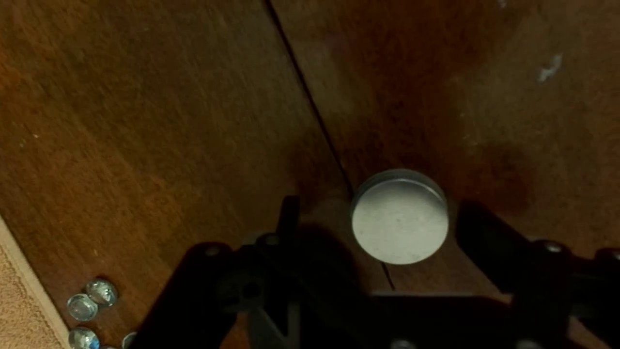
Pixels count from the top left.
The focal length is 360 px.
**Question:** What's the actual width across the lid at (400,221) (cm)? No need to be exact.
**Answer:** 4 centimetres

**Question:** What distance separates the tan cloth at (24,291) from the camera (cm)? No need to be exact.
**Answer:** 22 centimetres

